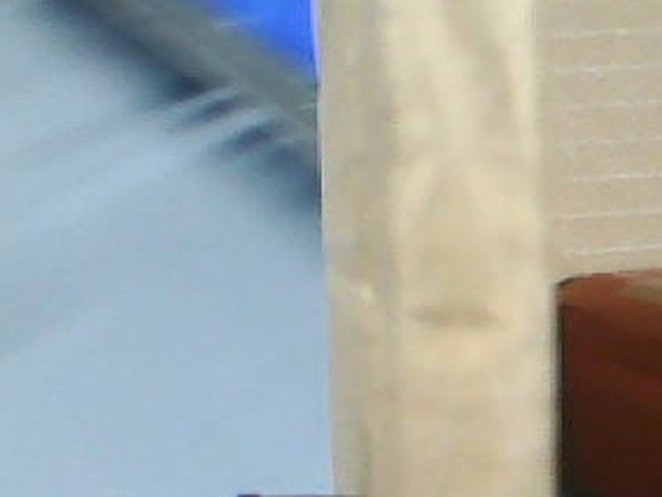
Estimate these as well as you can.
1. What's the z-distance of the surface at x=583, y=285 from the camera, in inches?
I'd say 10.5 in.
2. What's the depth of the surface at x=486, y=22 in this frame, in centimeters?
9.0 cm or so.
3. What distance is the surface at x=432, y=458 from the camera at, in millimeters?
88 mm.
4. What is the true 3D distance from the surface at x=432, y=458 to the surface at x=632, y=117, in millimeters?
I'd say 187 mm.
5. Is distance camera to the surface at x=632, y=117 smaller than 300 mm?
yes
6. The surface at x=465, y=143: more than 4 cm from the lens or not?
yes
